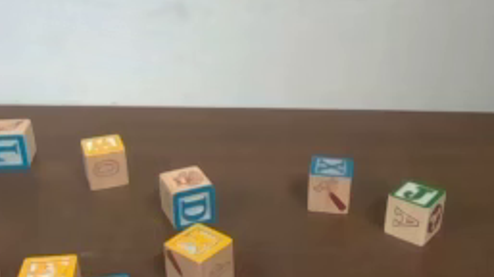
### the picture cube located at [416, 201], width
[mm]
approximately 38 mm

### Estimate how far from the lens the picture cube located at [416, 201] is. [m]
approximately 0.419 m

